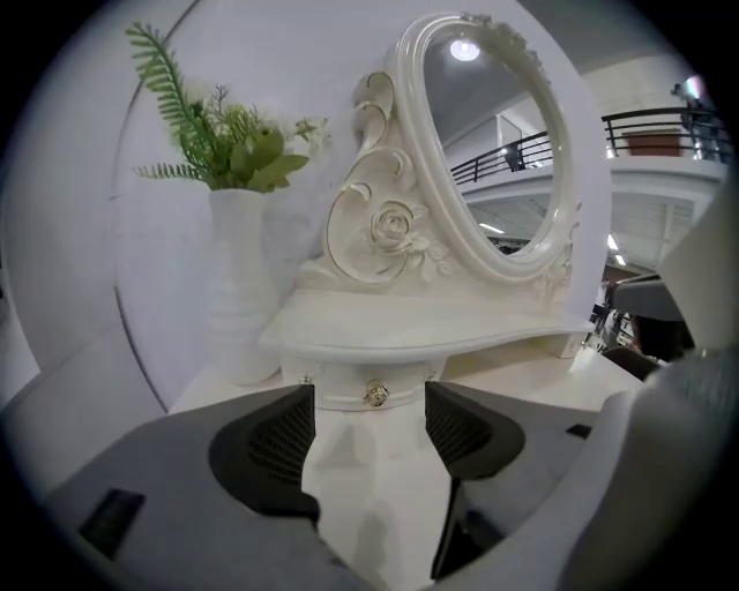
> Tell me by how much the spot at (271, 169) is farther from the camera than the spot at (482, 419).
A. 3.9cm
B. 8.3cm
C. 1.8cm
B
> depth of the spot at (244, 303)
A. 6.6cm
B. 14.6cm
B
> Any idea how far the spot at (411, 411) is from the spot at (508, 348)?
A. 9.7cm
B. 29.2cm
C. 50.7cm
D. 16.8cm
B
